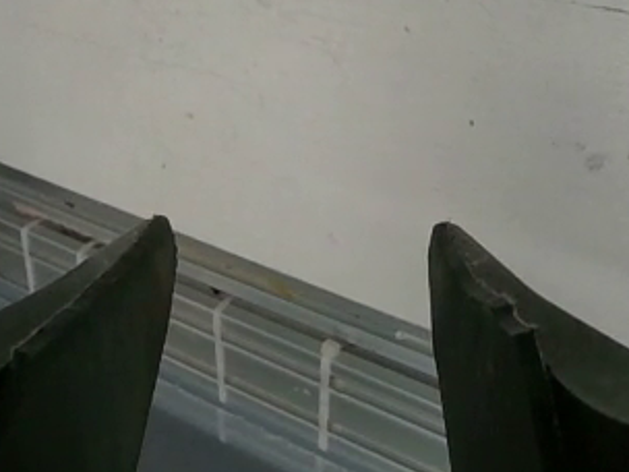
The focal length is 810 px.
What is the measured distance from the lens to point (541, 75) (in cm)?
28.4

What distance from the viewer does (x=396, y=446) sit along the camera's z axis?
1.361ft

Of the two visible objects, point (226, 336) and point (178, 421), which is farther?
point (178, 421)

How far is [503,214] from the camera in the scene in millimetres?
319

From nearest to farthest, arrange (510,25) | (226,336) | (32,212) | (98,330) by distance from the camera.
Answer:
(98,330)
(510,25)
(226,336)
(32,212)

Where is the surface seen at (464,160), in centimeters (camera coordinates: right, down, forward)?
(5.9, -3.0, 31.7)

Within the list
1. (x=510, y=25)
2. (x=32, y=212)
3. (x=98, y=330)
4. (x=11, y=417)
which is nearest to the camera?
(x=11, y=417)

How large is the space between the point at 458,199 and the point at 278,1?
0.363ft

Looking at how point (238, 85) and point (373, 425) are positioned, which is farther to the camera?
point (373, 425)

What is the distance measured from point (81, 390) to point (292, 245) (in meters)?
0.289

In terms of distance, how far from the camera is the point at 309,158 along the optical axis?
359 millimetres

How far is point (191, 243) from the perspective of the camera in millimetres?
429

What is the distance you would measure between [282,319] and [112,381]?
30.9cm

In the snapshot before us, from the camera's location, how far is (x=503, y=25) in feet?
0.928

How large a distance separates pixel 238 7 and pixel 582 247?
0.565 ft

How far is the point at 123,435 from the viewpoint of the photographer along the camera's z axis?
0.395 feet

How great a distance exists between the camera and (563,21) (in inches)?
10.66

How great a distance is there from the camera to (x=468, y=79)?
0.300 m

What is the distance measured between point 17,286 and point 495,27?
38.1 cm

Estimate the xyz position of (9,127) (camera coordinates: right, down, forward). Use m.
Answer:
(-0.176, -0.063, 0.467)

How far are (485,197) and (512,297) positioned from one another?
0.715ft

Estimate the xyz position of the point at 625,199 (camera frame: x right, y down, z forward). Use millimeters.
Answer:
(112, -13, 289)

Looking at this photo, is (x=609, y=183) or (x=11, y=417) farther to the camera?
(x=609, y=183)
